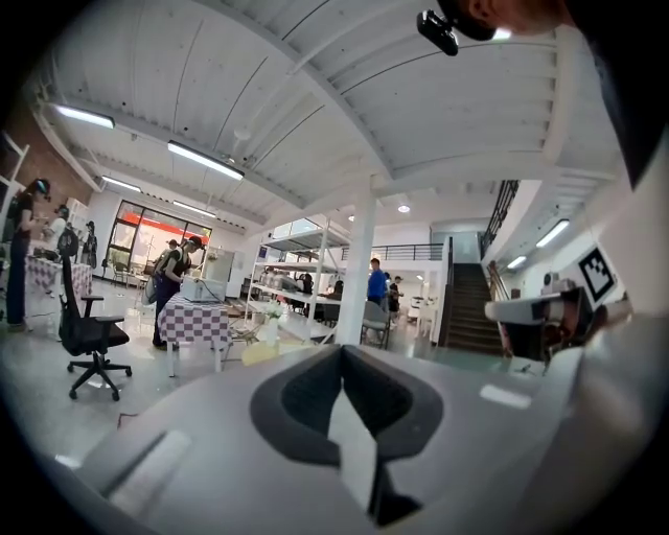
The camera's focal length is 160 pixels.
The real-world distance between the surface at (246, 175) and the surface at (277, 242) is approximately 1.3 m.
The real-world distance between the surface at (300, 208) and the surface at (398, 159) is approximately 2.1 m.
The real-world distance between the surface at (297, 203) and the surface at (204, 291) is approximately 2.3 m.
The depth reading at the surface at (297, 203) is 3.0 m.
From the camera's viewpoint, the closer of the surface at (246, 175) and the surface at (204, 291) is the surface at (204, 291).
